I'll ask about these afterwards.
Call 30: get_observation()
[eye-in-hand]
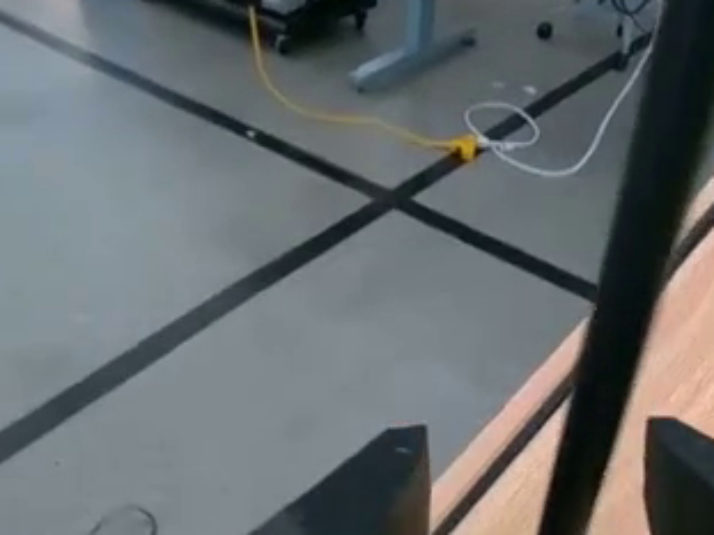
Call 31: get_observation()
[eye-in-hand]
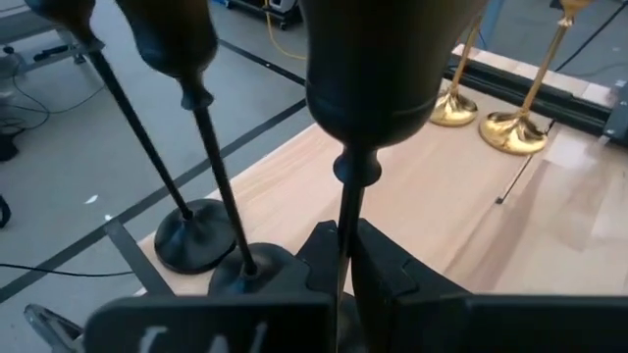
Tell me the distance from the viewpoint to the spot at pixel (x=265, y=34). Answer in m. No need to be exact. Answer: 2.8
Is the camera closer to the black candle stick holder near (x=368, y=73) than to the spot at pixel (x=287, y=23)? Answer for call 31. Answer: yep
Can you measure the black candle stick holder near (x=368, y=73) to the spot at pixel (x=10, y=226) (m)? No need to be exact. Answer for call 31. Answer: 2.0
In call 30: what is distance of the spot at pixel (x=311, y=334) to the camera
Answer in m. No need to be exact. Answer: 1.7
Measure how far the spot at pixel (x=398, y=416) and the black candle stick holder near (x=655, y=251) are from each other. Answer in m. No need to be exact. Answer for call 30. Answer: 1.5
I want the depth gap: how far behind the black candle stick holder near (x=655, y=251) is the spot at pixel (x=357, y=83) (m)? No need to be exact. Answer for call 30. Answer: 2.6
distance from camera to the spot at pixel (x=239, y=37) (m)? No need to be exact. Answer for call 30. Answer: 3.0
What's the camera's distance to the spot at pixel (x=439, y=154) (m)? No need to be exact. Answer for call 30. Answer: 2.3
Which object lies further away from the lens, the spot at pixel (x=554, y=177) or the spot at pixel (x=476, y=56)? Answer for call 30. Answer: spot at pixel (x=476, y=56)
